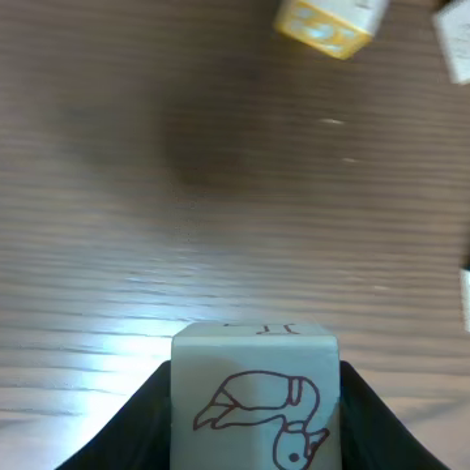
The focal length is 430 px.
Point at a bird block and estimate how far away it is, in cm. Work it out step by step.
Pixel: (253, 371)
Edges: (171, 396), (338, 396)
Span in the image = 338 - 171 = 167 px
Real span ≈ 3.0 cm
Depth = focal length · real span / span in the image = 430 · 3.0 / 167 = 7.7 cm
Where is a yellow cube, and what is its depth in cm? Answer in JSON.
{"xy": [334, 25], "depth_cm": 15.2}
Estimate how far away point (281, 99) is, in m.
0.174
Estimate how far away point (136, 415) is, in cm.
6.8
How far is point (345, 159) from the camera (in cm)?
18.1
